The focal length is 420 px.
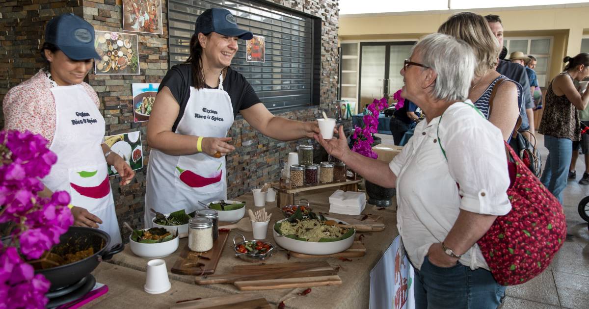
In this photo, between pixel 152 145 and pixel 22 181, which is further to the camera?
pixel 152 145

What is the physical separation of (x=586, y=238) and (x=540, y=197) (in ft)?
12.8

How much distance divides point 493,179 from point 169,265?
1.23 meters

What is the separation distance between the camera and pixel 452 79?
57.9 inches

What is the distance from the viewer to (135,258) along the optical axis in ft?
5.70

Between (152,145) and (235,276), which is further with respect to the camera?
(152,145)

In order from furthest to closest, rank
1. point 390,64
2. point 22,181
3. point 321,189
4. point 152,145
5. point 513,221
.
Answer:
point 390,64
point 321,189
point 152,145
point 513,221
point 22,181

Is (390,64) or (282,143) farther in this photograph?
(390,64)

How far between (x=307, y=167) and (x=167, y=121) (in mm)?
864

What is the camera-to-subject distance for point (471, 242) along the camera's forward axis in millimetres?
1383

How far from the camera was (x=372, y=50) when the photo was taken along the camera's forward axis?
1452cm

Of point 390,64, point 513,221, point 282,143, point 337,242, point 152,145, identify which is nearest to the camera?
point 513,221

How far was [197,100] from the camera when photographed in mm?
2365

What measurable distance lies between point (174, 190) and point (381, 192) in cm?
122

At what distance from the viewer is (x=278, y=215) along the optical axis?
2.34m

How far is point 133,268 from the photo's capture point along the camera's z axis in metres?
1.67

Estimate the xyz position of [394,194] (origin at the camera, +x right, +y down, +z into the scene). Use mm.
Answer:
(646, 257, 2705)

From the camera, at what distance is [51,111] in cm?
201

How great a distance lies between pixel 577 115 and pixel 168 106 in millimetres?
4847

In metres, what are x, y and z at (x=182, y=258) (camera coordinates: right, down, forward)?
(-0.45, 0.42, 1.70)

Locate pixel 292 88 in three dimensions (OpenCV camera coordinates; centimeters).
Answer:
(-3, -97, 620)

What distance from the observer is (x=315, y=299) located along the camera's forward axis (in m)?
1.44

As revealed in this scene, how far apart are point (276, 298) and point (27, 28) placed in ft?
8.99
